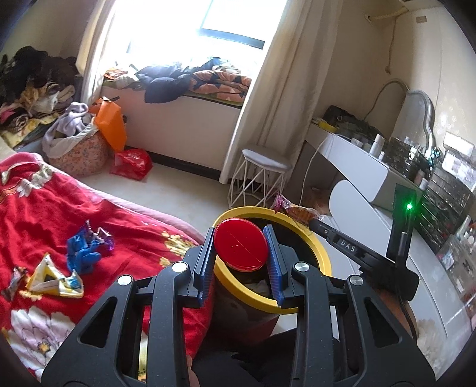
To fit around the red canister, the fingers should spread 1.2 in.
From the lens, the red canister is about 3.9 in away.
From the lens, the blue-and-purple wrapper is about 7.5 in away.
